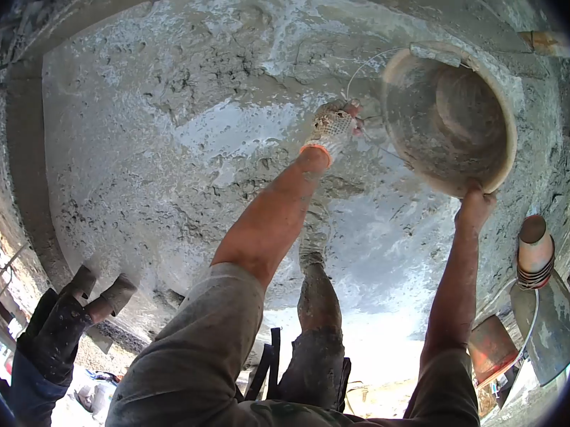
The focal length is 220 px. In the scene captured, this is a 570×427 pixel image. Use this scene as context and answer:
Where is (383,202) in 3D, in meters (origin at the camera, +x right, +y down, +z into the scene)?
(0.294, -0.031, 0.611)

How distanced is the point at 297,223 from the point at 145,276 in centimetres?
84.9

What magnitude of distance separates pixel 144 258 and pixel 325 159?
81.7 centimetres

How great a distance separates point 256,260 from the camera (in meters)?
0.257

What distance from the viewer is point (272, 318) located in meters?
0.976

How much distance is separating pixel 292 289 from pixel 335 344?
19.26 inches

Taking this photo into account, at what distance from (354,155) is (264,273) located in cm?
43.4

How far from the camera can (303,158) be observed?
311 mm

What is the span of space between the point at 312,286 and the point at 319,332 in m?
0.186

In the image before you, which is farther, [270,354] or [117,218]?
[117,218]

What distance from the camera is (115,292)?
687mm

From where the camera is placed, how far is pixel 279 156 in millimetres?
588

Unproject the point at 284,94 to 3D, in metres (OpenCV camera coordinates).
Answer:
(0.001, -0.310, 0.511)

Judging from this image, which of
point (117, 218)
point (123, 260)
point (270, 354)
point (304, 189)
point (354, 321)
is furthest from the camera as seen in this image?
point (354, 321)

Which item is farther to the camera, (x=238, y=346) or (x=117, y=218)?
(x=117, y=218)

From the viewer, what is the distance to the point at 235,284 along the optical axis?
20.6 cm

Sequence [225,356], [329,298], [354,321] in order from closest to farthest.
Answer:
[225,356] < [329,298] < [354,321]

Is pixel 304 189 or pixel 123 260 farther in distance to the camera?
pixel 123 260

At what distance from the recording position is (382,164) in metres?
0.562

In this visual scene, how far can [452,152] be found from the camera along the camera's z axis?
37.8 cm

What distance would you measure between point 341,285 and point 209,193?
597mm

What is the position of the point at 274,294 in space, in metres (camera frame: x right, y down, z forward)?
(-0.040, 0.327, 0.849)

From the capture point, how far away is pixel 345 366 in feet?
1.131
